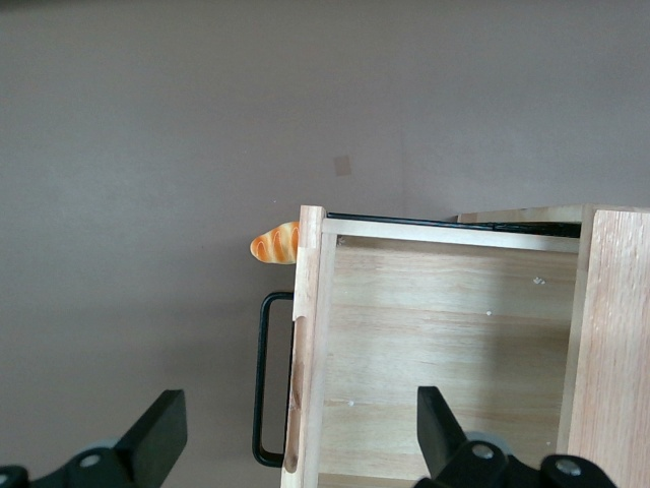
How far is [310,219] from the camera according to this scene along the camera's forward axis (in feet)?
1.011

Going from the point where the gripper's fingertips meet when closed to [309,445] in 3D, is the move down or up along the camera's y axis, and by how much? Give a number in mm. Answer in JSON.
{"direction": "down", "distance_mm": 117}

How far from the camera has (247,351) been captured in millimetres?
629

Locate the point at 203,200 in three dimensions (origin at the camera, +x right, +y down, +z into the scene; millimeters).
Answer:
(-194, -77, 614)

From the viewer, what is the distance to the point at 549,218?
34.8 centimetres

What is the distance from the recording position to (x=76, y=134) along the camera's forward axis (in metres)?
0.609

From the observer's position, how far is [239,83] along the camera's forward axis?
602mm

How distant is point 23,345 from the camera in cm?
63.1

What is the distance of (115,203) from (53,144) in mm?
131

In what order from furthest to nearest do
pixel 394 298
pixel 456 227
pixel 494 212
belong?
1. pixel 494 212
2. pixel 394 298
3. pixel 456 227

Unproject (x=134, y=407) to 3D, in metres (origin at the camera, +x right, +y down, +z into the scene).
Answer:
(-0.315, 0.255, 0.636)

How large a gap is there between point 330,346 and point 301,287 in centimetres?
12.5

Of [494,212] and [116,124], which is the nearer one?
[494,212]

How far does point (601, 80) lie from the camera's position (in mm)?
599

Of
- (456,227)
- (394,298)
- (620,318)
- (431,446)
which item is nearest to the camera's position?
(431,446)

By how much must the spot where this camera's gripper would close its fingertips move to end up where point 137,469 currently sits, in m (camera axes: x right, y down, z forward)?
(-0.042, 0.010, -0.052)

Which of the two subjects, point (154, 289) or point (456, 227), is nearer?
point (456, 227)

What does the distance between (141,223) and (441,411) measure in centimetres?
59.9

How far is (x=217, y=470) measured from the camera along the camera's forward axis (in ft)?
2.109

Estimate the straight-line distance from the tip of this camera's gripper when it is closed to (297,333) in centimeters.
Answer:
15.5

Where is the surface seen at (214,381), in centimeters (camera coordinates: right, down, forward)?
(-18.2, 21.2, 63.2)

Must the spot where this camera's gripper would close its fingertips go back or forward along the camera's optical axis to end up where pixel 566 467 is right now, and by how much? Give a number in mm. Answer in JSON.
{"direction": "back", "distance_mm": 70}

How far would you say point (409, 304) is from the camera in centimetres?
41.0

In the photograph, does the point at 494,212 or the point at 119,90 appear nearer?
the point at 494,212

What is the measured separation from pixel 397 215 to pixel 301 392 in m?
0.363

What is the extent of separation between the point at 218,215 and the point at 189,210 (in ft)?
0.153

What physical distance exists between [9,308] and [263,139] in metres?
0.488
